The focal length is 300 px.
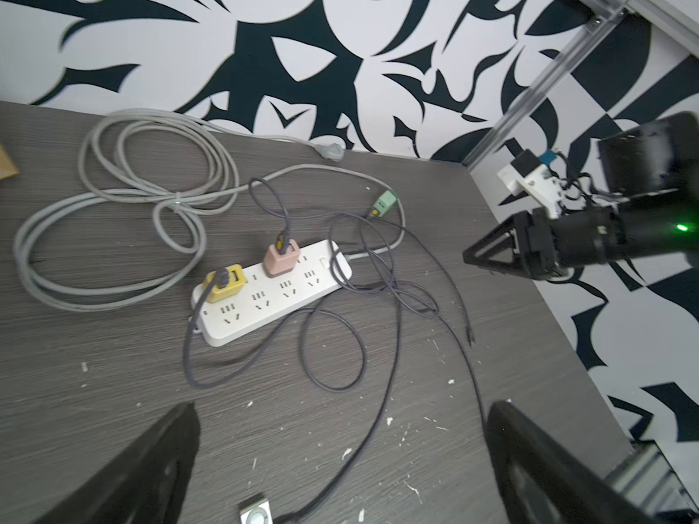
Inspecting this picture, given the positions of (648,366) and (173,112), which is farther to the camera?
(648,366)

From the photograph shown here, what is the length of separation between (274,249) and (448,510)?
390 mm

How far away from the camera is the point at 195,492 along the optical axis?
0.30 m

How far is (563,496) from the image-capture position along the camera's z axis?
6.3 centimetres

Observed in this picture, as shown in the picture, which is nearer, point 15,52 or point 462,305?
point 15,52

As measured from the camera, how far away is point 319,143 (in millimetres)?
683

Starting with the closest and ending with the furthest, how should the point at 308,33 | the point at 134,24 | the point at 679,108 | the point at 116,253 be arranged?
the point at 116,253
the point at 134,24
the point at 308,33
the point at 679,108

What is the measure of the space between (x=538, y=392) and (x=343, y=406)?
1.306ft

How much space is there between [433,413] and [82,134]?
2.135 ft

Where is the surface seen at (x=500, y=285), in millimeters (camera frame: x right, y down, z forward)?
(337, 49, 692)

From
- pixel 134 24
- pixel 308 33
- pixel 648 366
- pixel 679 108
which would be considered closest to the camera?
pixel 134 24

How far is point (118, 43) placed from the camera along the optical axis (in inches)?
15.81

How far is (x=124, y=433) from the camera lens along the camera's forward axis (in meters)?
0.30

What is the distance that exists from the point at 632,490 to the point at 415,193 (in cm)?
64.4

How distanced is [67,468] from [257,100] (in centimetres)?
54.4

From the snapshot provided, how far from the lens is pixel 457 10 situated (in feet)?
1.79

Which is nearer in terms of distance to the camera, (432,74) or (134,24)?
(134,24)

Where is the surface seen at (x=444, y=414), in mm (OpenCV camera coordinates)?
(144, 217, 472)

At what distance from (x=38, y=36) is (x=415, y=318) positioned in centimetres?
66.1

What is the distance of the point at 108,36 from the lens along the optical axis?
391 mm

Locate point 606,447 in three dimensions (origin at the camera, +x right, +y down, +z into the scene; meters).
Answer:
(0.472, 0.320, 0.585)

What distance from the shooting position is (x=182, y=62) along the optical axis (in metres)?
0.45

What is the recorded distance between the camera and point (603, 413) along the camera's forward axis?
62.9 centimetres
